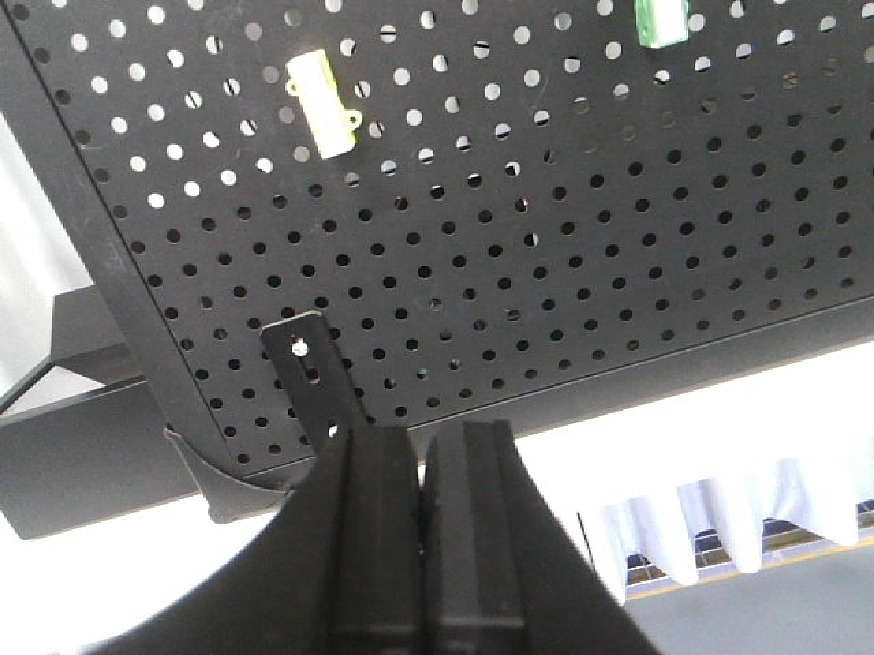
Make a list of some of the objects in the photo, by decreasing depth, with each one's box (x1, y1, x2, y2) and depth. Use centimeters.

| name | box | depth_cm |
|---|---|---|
| black metal bracket | [0, 285, 141, 415] | 34.7 |
| black metal bracket | [164, 428, 288, 523] | 32.8 |
| black metal bracket | [261, 311, 367, 453] | 29.7 |
| black perforated metal panel | [5, 0, 874, 475] | 27.3 |
| yellow plastic clip | [287, 49, 362, 160] | 24.0 |
| black metal bracket | [89, 423, 657, 655] | 7.8 |

